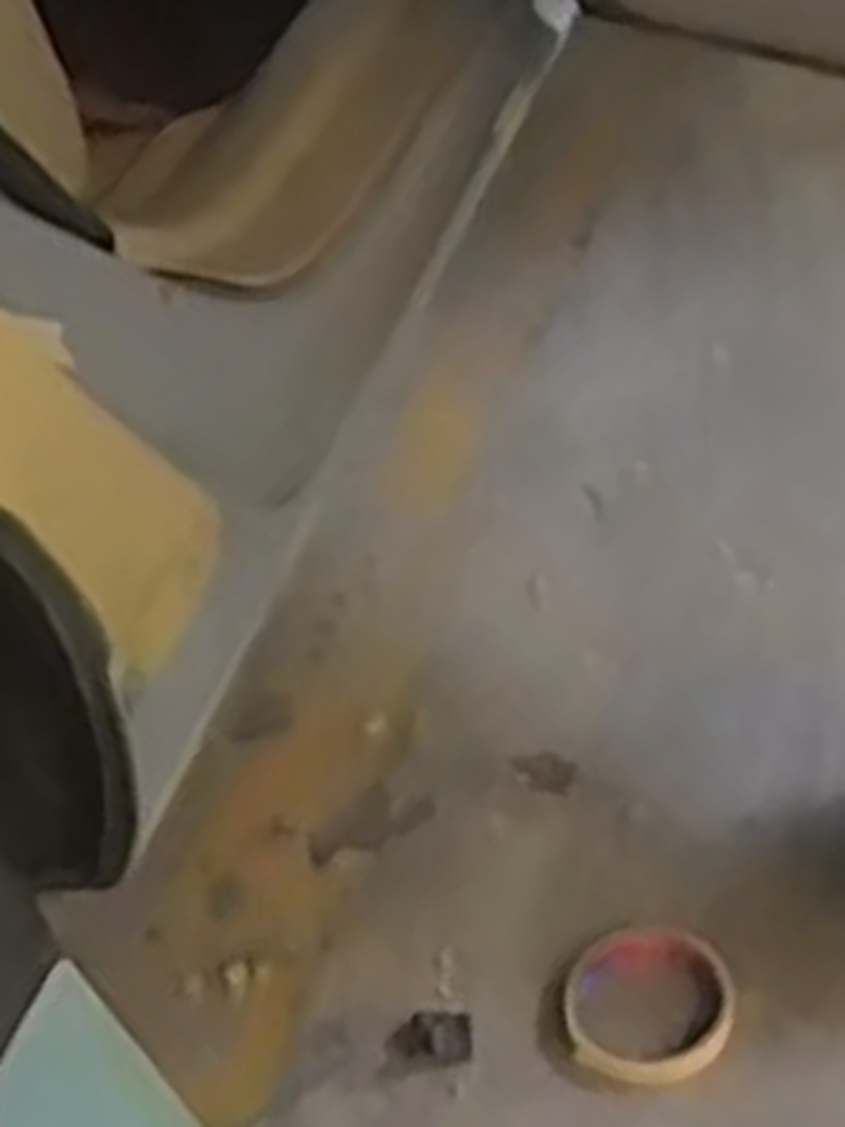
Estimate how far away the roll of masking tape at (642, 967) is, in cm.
101.6
